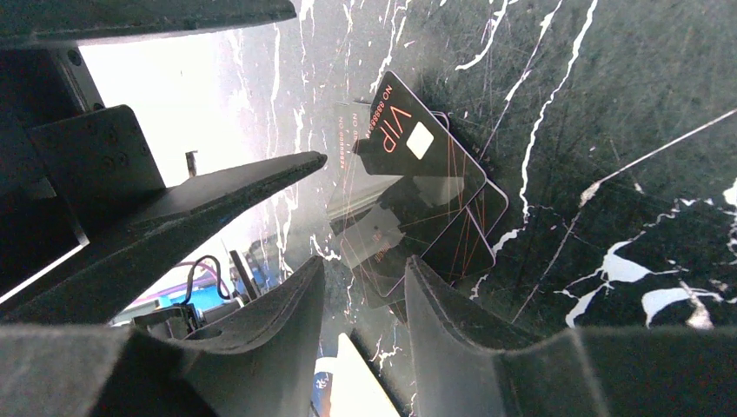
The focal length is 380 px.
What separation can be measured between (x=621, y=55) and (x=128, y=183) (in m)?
0.171

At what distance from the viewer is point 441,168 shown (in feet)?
0.415

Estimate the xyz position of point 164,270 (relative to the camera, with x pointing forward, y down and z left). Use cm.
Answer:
(12.7, 2.0, 6.9)

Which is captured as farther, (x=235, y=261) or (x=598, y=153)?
(x=235, y=261)

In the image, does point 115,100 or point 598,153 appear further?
point 115,100

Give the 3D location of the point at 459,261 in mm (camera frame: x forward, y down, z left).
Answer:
(133, 18, -32)

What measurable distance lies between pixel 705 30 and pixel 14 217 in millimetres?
185

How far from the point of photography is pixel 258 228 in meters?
0.384

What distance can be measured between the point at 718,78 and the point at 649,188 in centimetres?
2.3

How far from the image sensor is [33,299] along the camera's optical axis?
10.0 cm

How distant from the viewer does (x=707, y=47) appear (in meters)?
0.068

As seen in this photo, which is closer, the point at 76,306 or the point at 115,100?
the point at 76,306

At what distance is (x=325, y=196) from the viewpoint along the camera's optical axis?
22.3 centimetres

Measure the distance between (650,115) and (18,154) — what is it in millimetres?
168

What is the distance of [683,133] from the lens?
0.241ft

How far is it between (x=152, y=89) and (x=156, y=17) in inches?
20.46

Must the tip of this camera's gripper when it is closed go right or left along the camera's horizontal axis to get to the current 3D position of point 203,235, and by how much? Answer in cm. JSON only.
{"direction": "left", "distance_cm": 5.6}

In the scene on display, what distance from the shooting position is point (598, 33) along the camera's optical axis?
8.2 cm

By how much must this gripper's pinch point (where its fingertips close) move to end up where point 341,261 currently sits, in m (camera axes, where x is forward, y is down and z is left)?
(0.078, 0.010, 0.014)

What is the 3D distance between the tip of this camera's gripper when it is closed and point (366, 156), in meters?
0.045

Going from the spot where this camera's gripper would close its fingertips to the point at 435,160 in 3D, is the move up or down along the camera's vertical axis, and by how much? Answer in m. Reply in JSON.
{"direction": "up", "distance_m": 0.037}

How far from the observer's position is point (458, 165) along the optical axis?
0.121 meters

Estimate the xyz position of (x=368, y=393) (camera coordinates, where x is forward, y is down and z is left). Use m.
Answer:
(0.232, 0.112, 0.001)

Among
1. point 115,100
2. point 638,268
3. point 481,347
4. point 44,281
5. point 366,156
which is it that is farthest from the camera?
point 115,100

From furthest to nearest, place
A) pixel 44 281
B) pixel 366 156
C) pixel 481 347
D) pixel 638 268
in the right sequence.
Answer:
pixel 366 156 → pixel 44 281 → pixel 638 268 → pixel 481 347

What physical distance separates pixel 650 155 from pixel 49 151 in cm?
17.0

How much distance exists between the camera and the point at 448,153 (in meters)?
0.123
